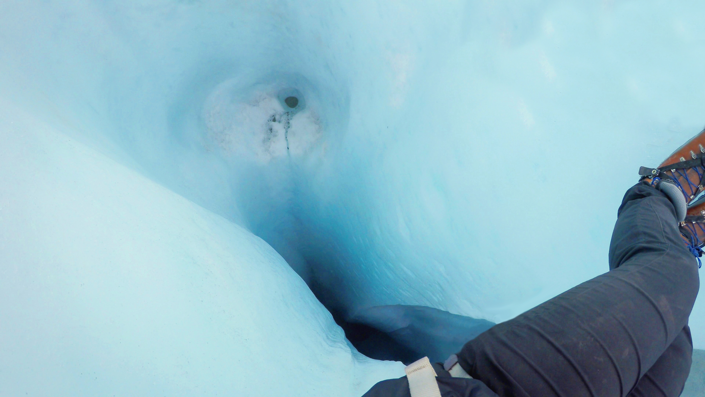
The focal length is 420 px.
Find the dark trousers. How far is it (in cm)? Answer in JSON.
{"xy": [604, 319], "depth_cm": 79.4}
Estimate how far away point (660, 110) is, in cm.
113.6
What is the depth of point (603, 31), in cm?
111.6
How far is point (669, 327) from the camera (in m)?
0.850
